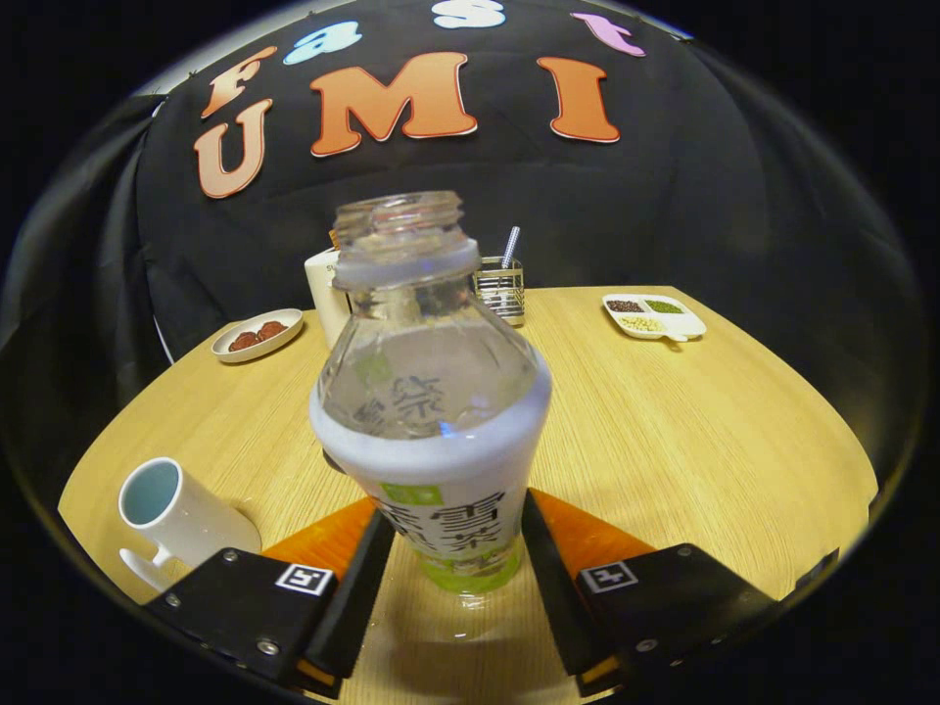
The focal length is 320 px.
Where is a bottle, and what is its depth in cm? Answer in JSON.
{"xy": [431, 395], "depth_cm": 6.9}
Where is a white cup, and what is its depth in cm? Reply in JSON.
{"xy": [217, 527], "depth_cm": 13.1}
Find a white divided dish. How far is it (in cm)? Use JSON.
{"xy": [682, 326], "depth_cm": 36.8}
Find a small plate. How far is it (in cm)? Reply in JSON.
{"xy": [287, 316], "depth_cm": 55.8}
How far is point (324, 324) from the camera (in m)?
0.40
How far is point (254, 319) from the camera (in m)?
0.56
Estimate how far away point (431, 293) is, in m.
0.07
